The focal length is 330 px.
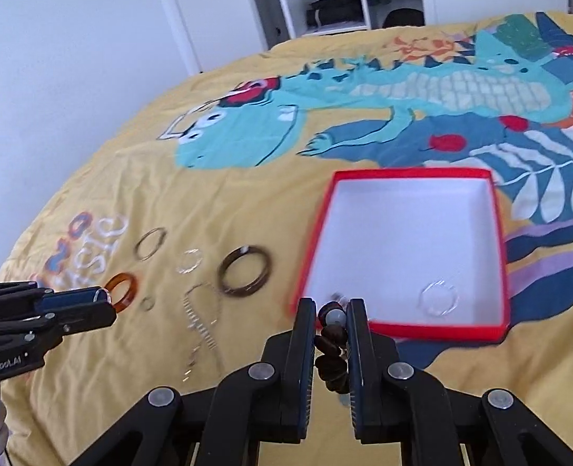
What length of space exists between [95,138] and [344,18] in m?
1.59

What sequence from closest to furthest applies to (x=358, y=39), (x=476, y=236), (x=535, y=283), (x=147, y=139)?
(x=535, y=283) → (x=476, y=236) → (x=147, y=139) → (x=358, y=39)

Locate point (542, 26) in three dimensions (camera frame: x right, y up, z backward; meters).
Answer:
(0.709, 0.602, -0.569)

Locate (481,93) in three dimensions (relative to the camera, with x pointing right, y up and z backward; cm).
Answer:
(38.8, 28.7, -52.8)

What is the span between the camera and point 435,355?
0.26 m

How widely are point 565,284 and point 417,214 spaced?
0.20 meters

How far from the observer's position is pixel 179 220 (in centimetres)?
53.2

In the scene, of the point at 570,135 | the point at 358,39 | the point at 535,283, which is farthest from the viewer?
the point at 358,39

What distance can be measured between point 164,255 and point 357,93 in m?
0.52

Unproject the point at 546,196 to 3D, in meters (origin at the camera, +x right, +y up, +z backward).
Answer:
(0.334, 0.047, -0.321)

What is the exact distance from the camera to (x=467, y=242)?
12.81 inches

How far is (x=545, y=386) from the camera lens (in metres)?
0.18

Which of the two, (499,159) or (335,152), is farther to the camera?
(335,152)

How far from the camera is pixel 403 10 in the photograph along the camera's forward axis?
1515 mm

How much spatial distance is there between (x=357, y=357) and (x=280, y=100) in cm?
75.6

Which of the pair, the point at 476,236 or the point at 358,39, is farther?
the point at 358,39

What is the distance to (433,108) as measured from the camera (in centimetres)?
53.4

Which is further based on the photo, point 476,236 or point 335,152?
point 335,152

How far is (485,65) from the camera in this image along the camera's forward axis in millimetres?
627

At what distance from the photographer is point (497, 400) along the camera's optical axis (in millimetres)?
58

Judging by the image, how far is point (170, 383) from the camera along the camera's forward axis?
12.85 inches

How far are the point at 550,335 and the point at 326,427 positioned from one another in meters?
0.22

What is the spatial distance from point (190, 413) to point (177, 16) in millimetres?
2723
